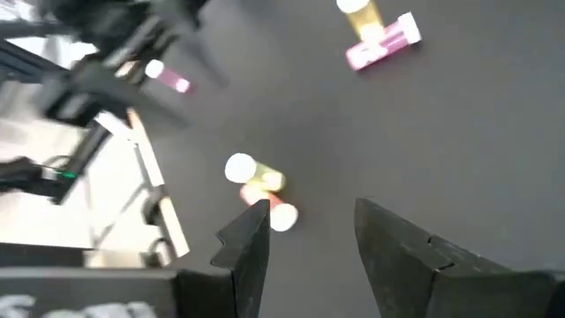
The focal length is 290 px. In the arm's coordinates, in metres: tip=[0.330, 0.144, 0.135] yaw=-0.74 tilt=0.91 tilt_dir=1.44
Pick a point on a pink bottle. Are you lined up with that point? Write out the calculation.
Pink bottle: at (364, 54)
Going straight down, the gripper lands at: (410, 236)
Offset right in the picture: about -0.016 m
Offset up in the picture: about 0.173 m
Picture right, in the arm's axes = (cos(yaw), sin(yaw)) = (cos(-0.74), sin(-0.74)) = (0.738, -0.674)
Picture up, in the arm's axes = (-sin(yaw), cos(yaw)) = (0.674, 0.738)
Move = offset right * picture right + offset up * picture up = -0.016 * (0.738, -0.674) + 0.173 * (0.674, 0.738) = (0.105, 0.138) m
Target = tip + move = (0.330, 0.144) + (0.105, 0.138) = (0.435, 0.282) m
Length of the move = sqrt(0.105^2 + 0.138^2) = 0.173 m
Lined up (within 0.02 m)? 0.173 >= 0.02, so no
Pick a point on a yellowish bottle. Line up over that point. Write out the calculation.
Yellowish bottle: at (362, 12)
Going straight down, the gripper lands at: (410, 236)
Offset right in the picture: about -0.002 m
Offset up in the picture: about 0.188 m
Picture right, in the arm's axes = (cos(yaw), sin(yaw)) = (cos(-0.74), sin(-0.74)) = (0.738, -0.674)
Picture up, in the arm's axes = (-sin(yaw), cos(yaw)) = (0.674, 0.738)
Move = offset right * picture right + offset up * picture up = -0.002 * (0.738, -0.674) + 0.188 * (0.674, 0.738) = (0.125, 0.140) m
Target = tip + move = (0.330, 0.144) + (0.125, 0.140) = (0.455, 0.284) m
Length of the move = sqrt(0.125^2 + 0.140^2) = 0.188 m
Lined up before the move (within 0.02 m)? 0.188 >= 0.02, so no
